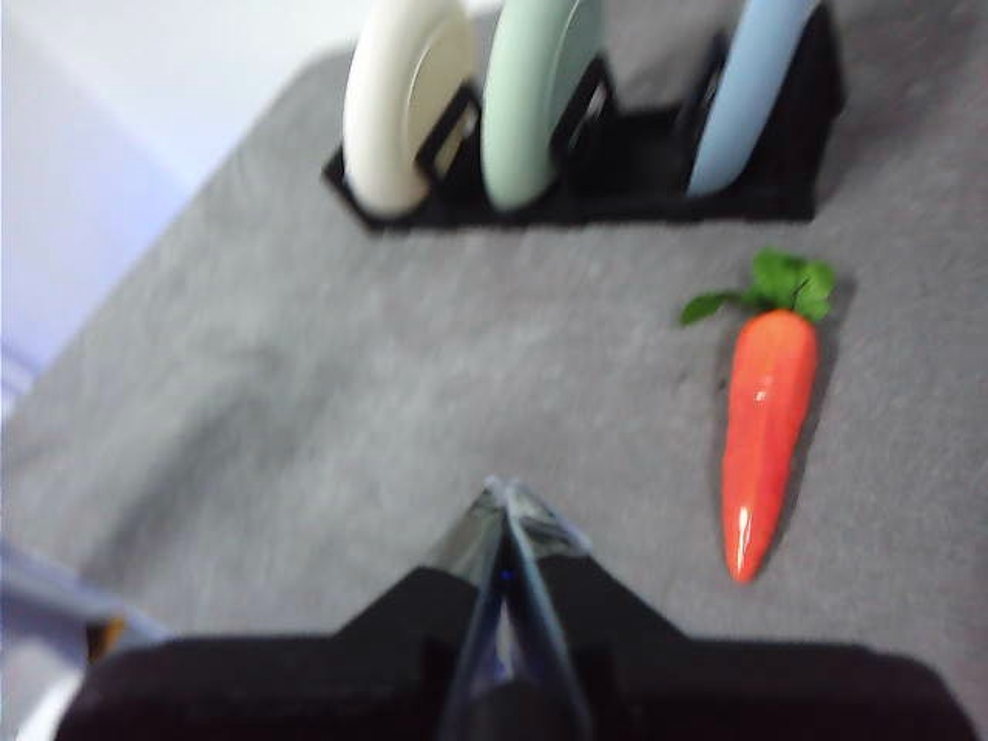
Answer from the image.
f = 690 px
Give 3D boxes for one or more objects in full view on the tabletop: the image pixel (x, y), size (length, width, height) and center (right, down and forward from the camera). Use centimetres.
orange toy carrot: [775, 358], [17.0, 6.0, 3.8], [12.9, 1.8, 35.8] cm

